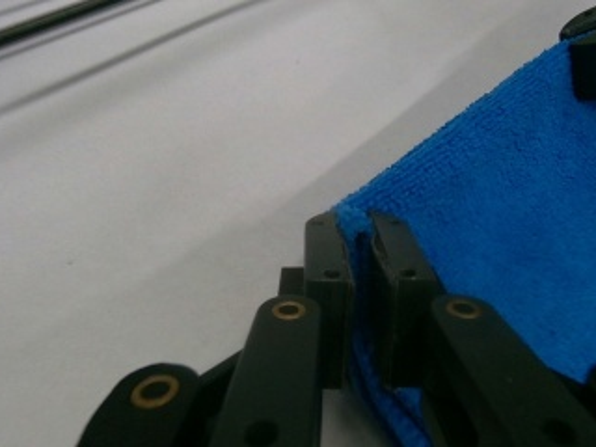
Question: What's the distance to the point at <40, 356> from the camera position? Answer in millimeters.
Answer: ~103 mm

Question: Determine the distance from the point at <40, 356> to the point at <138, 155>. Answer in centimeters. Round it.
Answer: ~6 cm

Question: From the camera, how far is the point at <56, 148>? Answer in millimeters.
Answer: ~128 mm

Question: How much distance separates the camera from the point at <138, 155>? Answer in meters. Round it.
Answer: ~0.13 m

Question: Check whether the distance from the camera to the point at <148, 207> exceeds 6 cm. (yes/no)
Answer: yes

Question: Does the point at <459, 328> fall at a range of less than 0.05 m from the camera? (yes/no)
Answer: no

